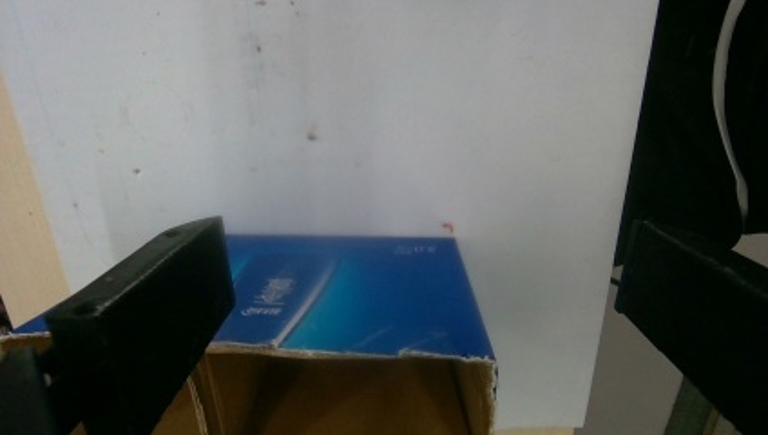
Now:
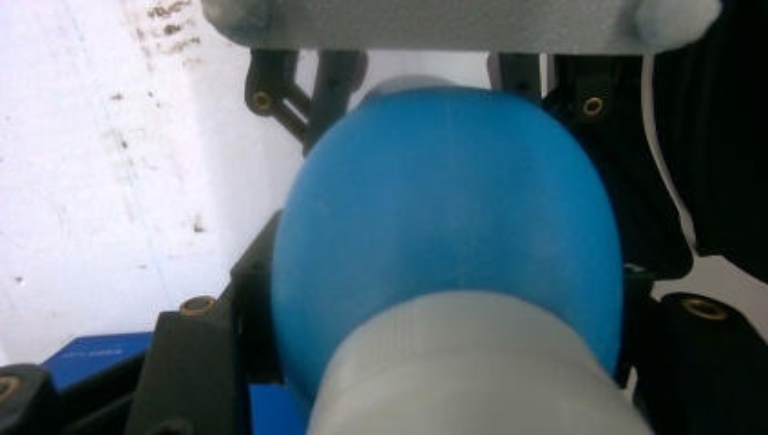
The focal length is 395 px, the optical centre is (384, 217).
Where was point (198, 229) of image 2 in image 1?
[311, 137]
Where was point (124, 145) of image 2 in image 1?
[258, 50]
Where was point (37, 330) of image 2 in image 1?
[143, 223]
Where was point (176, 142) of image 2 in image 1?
[307, 51]
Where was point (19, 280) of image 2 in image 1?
[136, 172]
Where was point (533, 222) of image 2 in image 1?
out of view
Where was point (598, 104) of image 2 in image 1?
moved
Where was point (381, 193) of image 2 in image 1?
out of view
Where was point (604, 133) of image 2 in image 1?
[673, 100]
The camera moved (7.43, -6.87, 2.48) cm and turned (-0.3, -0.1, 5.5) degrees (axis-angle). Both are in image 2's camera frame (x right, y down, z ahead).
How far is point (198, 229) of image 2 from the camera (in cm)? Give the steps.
Same point in image 1: (311, 137)
Lens distortion: small
Corrected for the turn = (311, 137) rotated by (0.3, 0.1, -5.5) degrees = (304, 142)
Parallax in x = 304 - 198 = 106 px
Pixels from centre = 304 - 384 = -80 px
Depth = (focal length * move right - pixels from centre * move ahead) / parallax = (395 * 7.43 - (-80) * 2.48) / 106 = (2934.85 - (-198.4)) / 106 = 3133.25 / 106 = 29.6 cm
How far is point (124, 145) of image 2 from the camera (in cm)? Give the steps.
Same point in image 1: (258, 50)
Lens distortion: small
Corrected for the turn = (258, 50) rotated by (0.3, 0.1, -5.5) degrees = (243, 61)
Parallax in x = 243 - 124 = 119 px
Pixels from centre = 243 - 384 = -141 px
Depth = (focal length * move right - pixels from centre * move ahead) / parallax = (395 * 7.43 - (-141) * 2.48) / 119 = (2934.85 - (-349.68)) / 119 = 3284.53 / 119 = 27.6 cm
